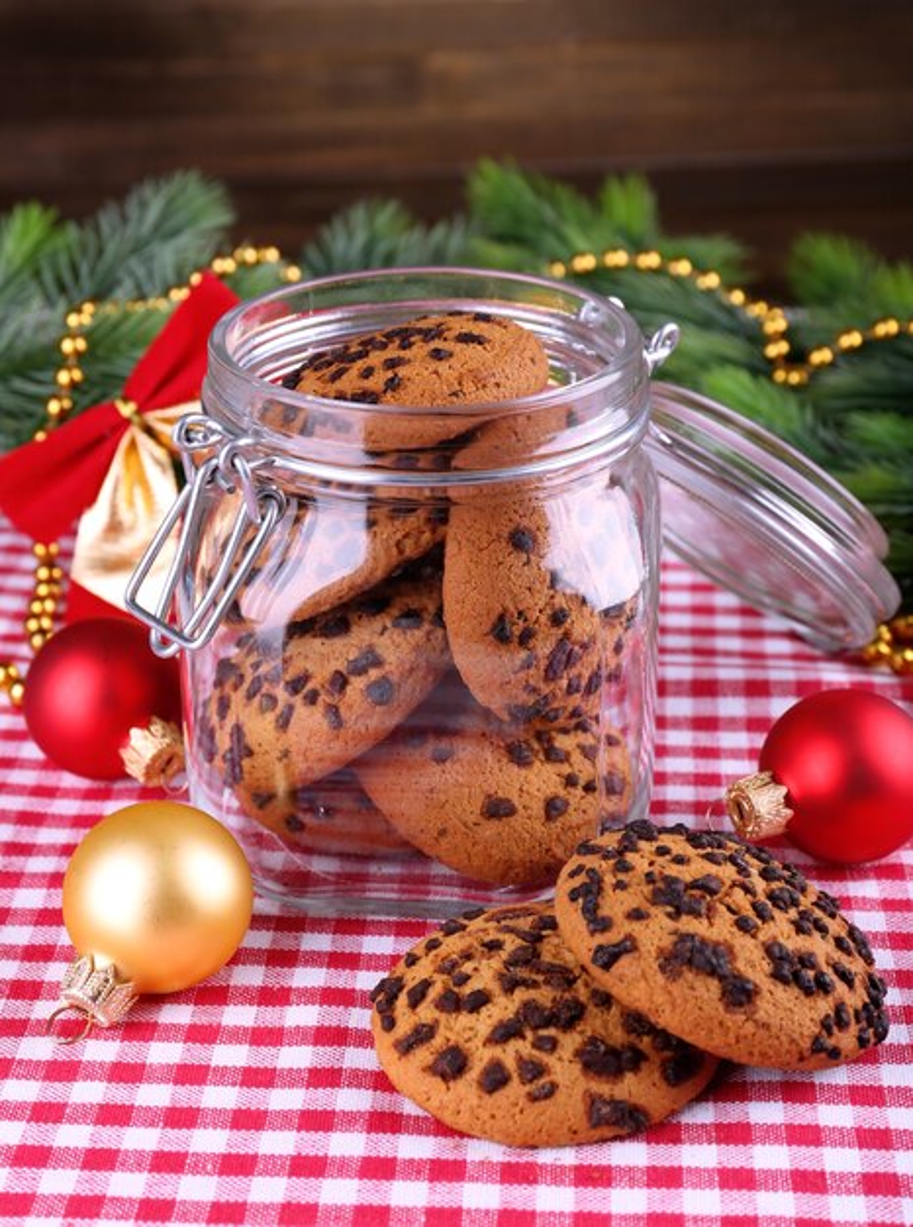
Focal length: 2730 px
1. please estimate depth for the glass jar near <457, 587>
Approximately 22.1 in.
2. Tell me the distance from the viewpoint to the chocolate chip cookie near <524, 1037>.
Approximately 20.8 in.
3. Give the depth of the surface at <48, 610> relative to the camera.
Approximately 28.3 in.
4. Please report the distance between the lens and the metal wire clasp near <191, 520>.
Approximately 23.2 in.
5. Guess how far the gold christmas ball ornament near <149, 908> is from the lens.
Approximately 22.0 in.
6. From this vantage point, how far off is the glass jar lid?
Approximately 24.9 in.
